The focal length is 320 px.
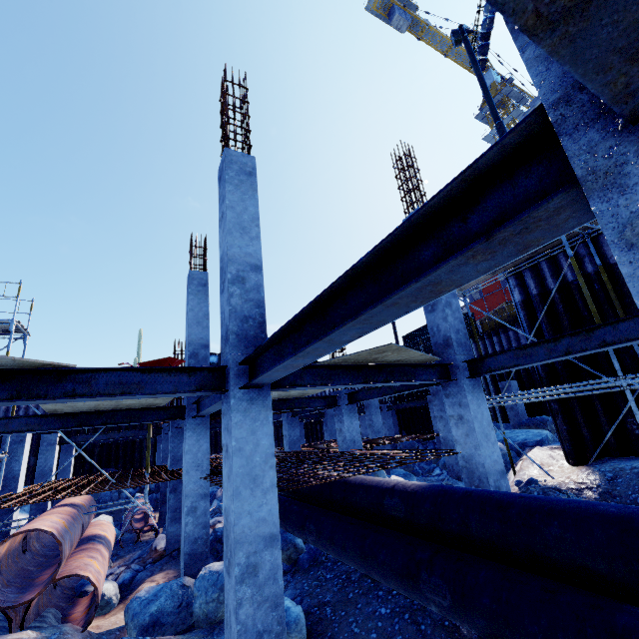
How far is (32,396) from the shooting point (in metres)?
3.76

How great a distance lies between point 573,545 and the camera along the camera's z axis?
113 inches

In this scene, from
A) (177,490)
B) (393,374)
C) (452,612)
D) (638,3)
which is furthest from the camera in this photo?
(177,490)

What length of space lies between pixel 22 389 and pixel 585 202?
5292 mm

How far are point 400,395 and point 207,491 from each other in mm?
20167

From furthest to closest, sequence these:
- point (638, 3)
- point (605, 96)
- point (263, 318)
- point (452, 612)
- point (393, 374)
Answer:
point (393, 374) → point (263, 318) → point (452, 612) → point (605, 96) → point (638, 3)

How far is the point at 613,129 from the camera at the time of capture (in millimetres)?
900

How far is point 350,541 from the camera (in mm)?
5254

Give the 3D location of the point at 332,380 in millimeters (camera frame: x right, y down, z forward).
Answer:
(242, 1104, 5742)

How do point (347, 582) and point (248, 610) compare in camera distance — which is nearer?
point (248, 610)

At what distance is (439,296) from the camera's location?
1.93 metres

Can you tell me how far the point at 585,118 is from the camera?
0.96 metres

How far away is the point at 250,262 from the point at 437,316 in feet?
15.3

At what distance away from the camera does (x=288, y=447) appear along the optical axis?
14.8m

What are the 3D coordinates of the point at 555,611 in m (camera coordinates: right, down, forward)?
(2.03, 2.51, 2.75)

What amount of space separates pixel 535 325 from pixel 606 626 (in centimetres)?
881

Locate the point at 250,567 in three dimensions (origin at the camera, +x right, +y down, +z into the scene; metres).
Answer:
(-0.86, 3.08, 3.97)

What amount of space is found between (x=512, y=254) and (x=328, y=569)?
27.3ft

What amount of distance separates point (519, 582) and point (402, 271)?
134 inches

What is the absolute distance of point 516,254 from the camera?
151 cm

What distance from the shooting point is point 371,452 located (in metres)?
8.93

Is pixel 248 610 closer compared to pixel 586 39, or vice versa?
pixel 586 39

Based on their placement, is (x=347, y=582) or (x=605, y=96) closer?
(x=605, y=96)
